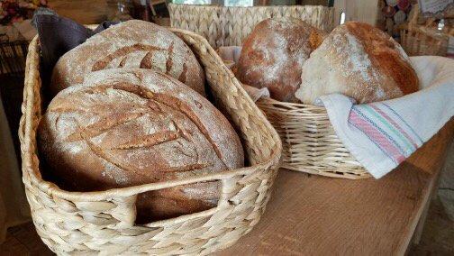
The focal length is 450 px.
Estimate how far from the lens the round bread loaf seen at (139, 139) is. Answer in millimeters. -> 573 millimetres.
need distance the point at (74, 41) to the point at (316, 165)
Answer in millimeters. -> 474 millimetres.
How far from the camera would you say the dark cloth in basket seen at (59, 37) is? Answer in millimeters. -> 782 millimetres.
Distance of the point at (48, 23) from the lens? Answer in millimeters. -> 753 millimetres.
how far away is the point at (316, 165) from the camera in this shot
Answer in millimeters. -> 756 millimetres.
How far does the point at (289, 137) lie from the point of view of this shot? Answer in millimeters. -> 743 millimetres.
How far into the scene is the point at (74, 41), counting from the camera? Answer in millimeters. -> 806 millimetres.
